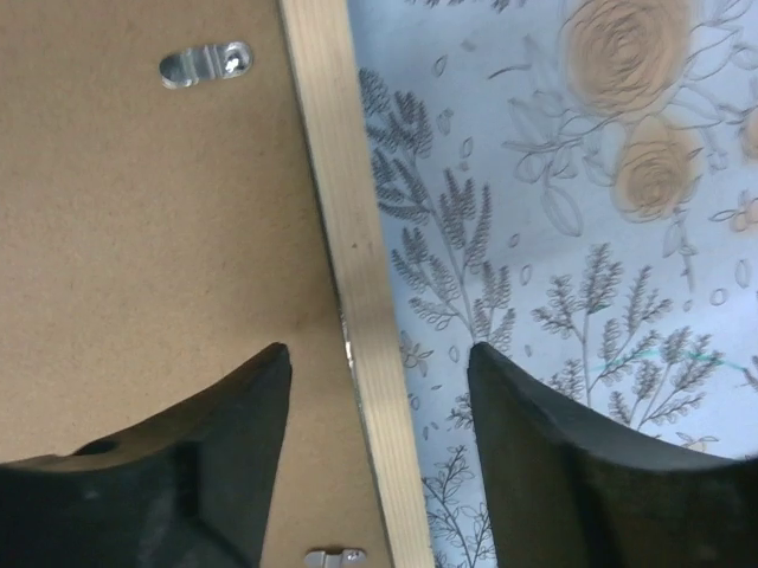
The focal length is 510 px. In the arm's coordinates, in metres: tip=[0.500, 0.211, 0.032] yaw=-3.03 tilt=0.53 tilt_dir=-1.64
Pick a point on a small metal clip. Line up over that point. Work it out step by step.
Small metal clip: at (210, 62)
Where the gripper would land: (373, 333)
Offset right in the image ≈ -0.041 m
Offset up in the image ≈ 0.079 m
Image right, in the arm's axes = (cos(yaw), sin(yaw)) = (cos(-3.03), sin(-3.03)) = (-0.994, -0.111)
Image up, in the arm's axes = (-sin(yaw), cos(yaw)) = (0.111, -0.994)
Move = offset right × image right + offset up × image up = -0.041 × (-0.994, -0.111) + 0.079 × (0.111, -0.994) = (0.050, -0.074) m
New position = tip + move = (0.500, 0.211) + (0.050, -0.074) = (0.550, 0.137) m
Distance to move = √(0.050² + (-0.074)²) = 0.089 m
Already lined up (within 0.02 m)? 0.089 ≥ 0.02, so no
